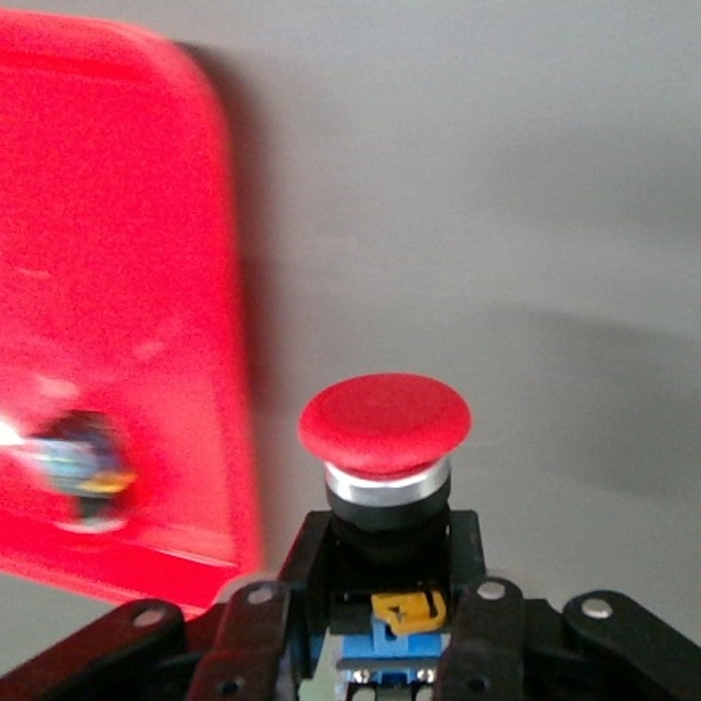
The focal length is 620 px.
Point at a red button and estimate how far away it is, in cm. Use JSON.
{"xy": [383, 424], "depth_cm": 12.9}
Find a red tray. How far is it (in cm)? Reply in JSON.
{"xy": [78, 289], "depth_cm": 31.5}
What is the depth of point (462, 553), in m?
0.14
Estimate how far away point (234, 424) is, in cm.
30.1
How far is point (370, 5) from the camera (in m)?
0.22
